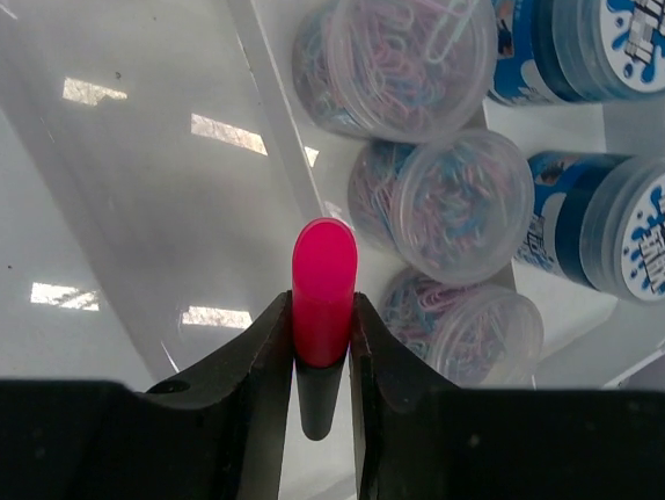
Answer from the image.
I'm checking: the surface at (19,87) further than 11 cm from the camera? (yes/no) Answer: Yes.
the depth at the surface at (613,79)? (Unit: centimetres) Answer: 15.8
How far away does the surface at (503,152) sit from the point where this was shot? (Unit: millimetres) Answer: 171
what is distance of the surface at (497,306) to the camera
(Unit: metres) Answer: 0.192
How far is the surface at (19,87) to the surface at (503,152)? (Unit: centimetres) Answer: 17.3
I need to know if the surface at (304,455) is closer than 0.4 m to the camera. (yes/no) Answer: Yes.
